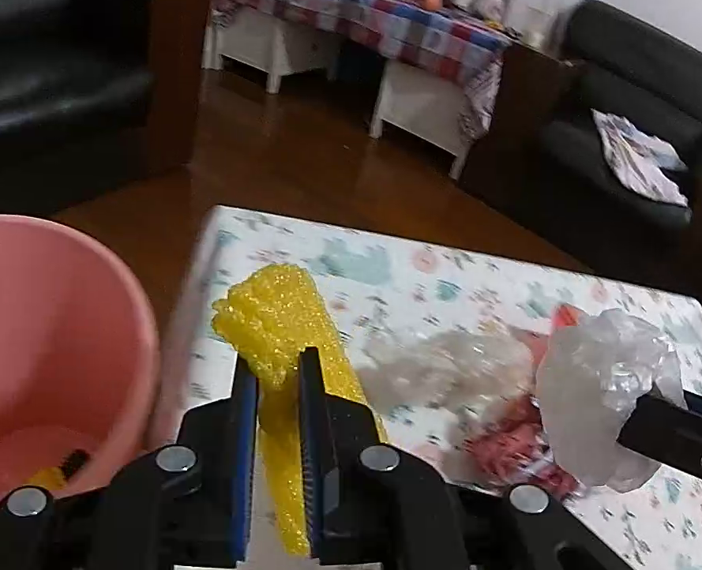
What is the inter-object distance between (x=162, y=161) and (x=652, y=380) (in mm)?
1291

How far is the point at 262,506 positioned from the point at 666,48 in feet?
6.542

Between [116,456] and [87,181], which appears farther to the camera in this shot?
[87,181]

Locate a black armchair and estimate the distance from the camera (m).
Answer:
(13,68), 0.847 m

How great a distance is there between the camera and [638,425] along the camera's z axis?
12.9 cm

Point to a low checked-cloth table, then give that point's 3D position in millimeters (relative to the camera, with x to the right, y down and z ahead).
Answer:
[370,13], at (96, -934, 1502)

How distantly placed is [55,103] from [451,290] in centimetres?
91.6

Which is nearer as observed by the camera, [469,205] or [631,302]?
[631,302]

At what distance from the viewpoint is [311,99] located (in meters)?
1.971

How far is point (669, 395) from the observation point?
134 mm

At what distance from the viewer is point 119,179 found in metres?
1.126

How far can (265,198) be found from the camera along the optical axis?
1.314 meters

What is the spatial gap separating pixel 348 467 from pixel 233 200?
125.1 centimetres

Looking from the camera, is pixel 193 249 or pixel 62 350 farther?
pixel 193 249

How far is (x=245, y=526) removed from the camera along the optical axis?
7.3 centimetres

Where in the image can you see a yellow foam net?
[275,324]

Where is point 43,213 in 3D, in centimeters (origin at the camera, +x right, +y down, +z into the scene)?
(-72.2, -16.0, 97.7)

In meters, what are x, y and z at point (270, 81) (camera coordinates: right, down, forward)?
(-0.327, -0.861, 1.917)

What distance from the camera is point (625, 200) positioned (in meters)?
1.220

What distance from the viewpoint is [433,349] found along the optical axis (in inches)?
11.10
